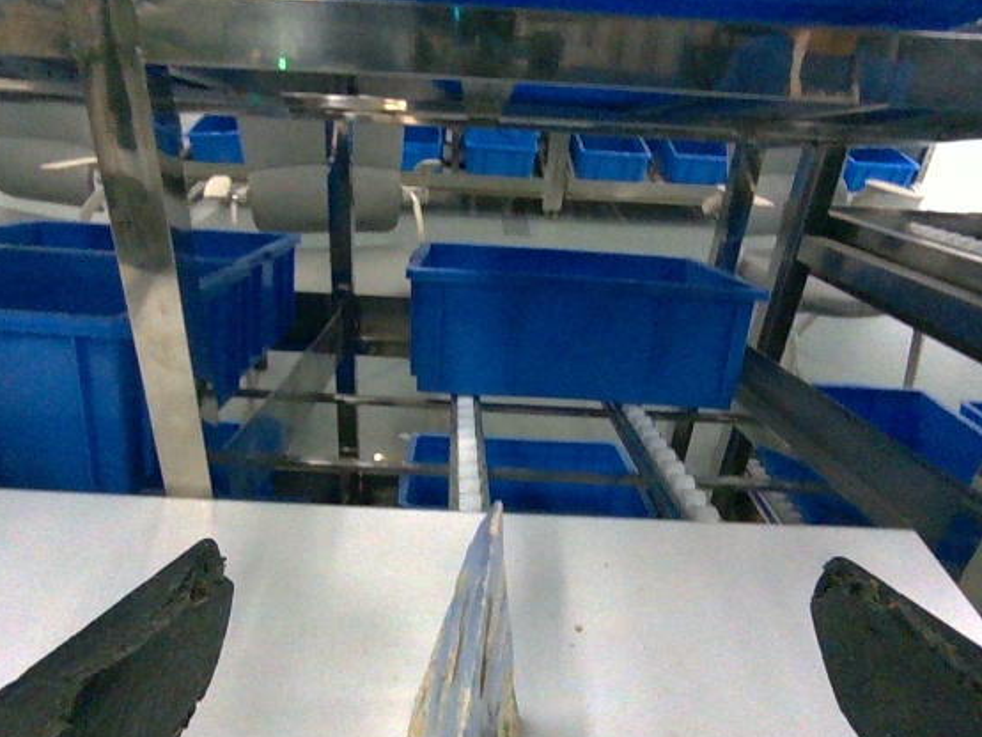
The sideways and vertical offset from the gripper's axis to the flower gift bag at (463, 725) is 0.9 centimetres left and 13.3 centimetres down.
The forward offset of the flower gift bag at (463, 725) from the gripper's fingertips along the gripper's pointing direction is 6.9 centimetres.
